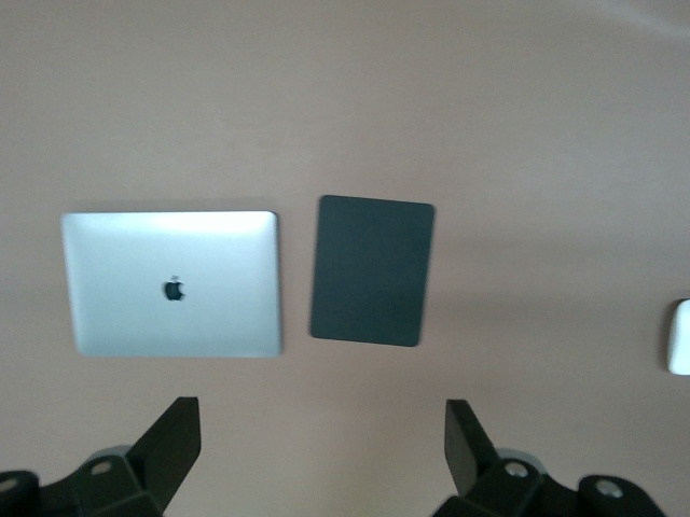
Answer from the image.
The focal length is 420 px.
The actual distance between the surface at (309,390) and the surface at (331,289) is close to 16 cm.
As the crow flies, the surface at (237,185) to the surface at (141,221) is 15 cm.
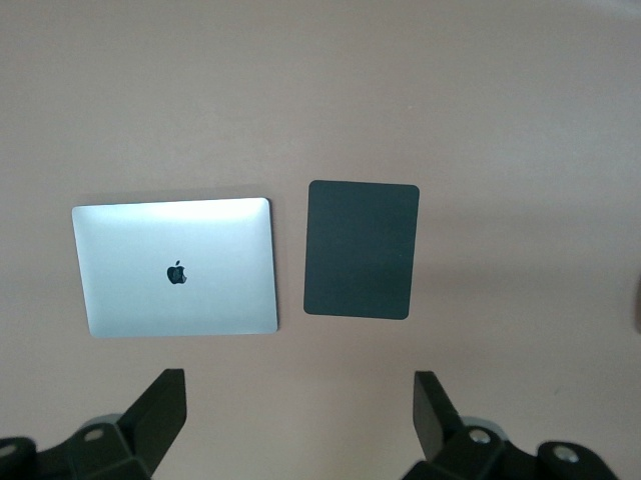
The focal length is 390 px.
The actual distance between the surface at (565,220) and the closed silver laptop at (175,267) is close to 60 cm.
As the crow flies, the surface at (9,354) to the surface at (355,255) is 59 cm.
